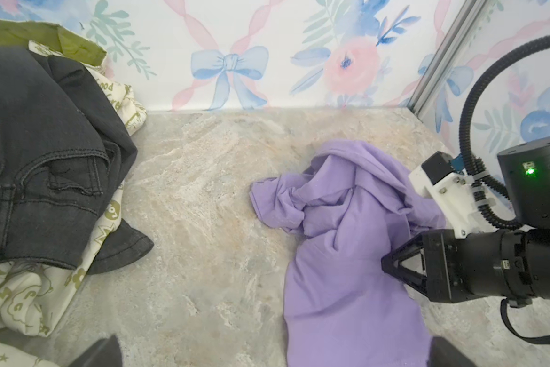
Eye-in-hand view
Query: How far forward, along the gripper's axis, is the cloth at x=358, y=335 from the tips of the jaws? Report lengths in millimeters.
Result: Approx. 169mm.
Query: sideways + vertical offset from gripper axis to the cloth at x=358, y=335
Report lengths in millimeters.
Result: You'd move 97mm right and 214mm down.
